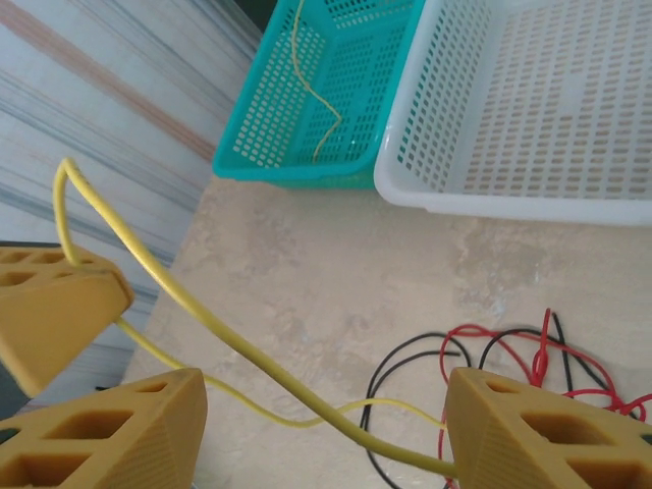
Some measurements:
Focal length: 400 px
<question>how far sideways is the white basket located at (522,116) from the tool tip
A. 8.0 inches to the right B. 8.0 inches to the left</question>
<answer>A.</answer>
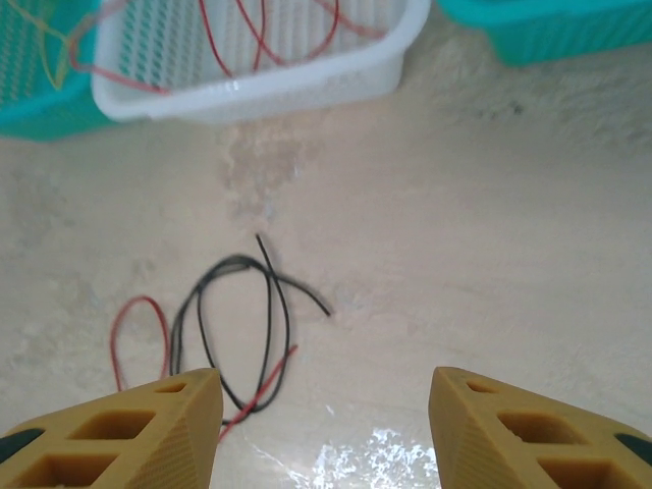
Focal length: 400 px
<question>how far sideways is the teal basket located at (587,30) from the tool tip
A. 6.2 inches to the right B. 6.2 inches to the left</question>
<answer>A.</answer>
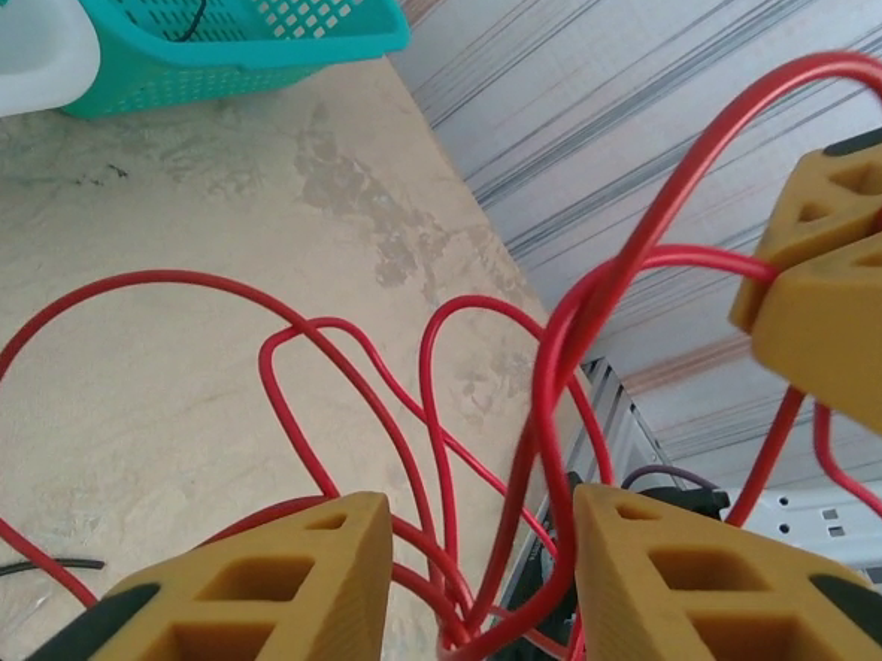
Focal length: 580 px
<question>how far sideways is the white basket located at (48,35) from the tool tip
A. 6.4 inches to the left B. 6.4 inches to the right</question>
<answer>A.</answer>
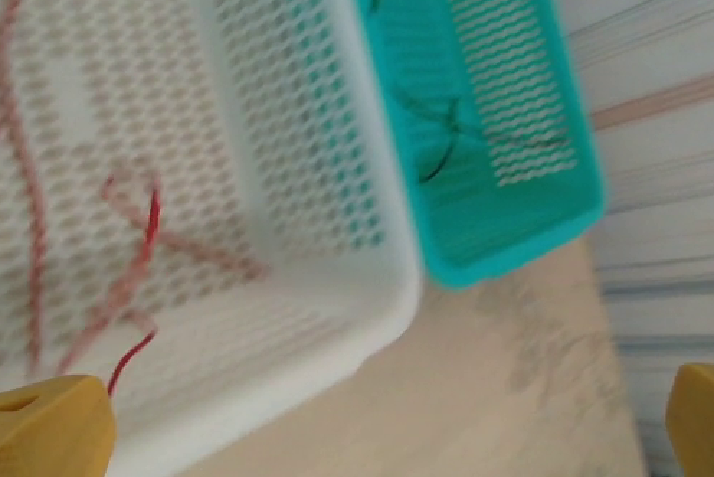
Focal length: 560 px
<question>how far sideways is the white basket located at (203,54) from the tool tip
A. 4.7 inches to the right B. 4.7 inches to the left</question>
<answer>B.</answer>
